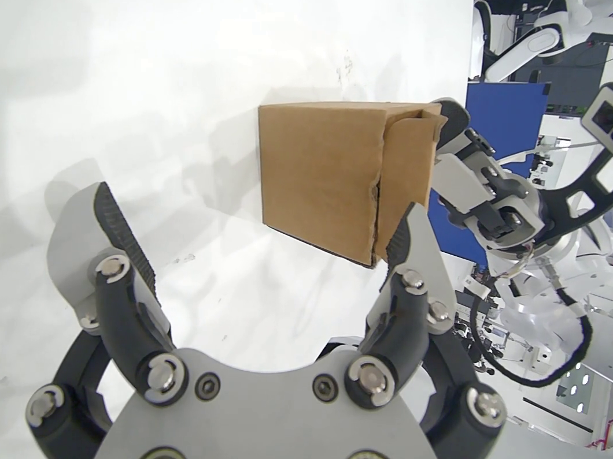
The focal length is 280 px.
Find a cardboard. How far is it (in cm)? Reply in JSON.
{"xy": [343, 171], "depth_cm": 14.2}
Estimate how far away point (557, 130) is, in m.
4.908
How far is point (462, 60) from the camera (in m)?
0.448
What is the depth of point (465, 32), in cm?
42.9
